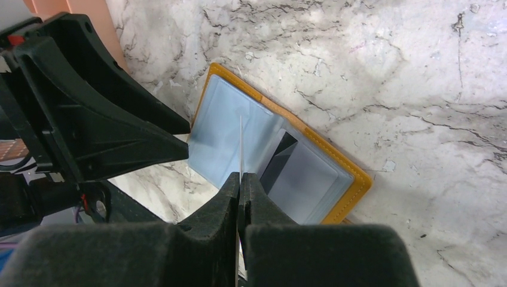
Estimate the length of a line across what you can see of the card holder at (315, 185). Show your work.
Physical span ≈ 14.4 cm
Edge pixels: (197, 111), (346, 213)
Span in pixels = sqrt((346 - 197)^2 + (213 - 111)^2) = 181 px
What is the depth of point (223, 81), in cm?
20.6
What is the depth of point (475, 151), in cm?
13.8
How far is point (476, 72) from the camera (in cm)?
13.1
